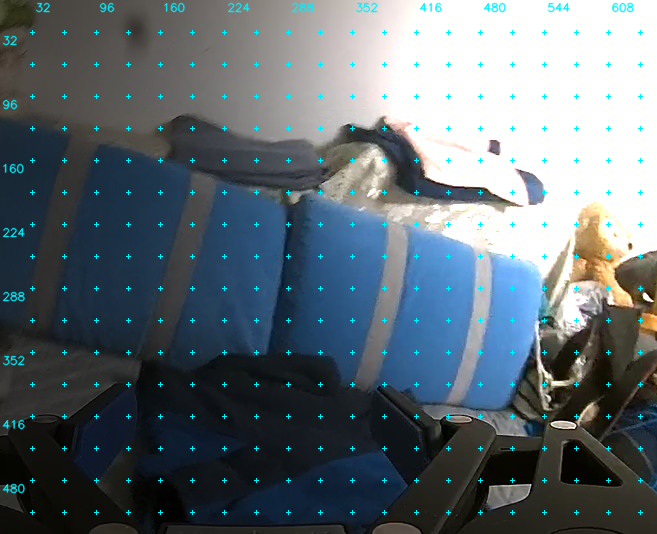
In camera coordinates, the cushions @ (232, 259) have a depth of 74.8 cm.
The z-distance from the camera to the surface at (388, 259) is 85.5 cm.
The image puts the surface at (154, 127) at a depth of 94.1 cm.
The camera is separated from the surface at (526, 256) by 110.7 cm.
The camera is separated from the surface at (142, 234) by 66.7 cm.
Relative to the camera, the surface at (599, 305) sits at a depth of 104.1 cm.
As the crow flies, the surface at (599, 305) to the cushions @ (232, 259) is 88.8 cm.
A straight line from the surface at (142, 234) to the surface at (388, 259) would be 43.0 cm long.
